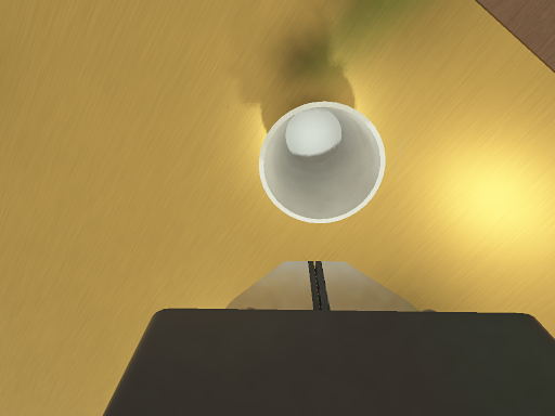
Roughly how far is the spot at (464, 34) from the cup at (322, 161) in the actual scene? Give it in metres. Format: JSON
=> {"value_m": 0.148}
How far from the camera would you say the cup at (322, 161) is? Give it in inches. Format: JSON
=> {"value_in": 12.3}
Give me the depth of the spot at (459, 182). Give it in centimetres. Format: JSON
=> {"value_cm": 32.0}
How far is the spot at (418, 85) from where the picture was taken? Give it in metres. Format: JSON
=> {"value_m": 0.289}
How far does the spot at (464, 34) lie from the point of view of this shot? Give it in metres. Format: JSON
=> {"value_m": 0.273}
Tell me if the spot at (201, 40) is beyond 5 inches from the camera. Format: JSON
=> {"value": true}
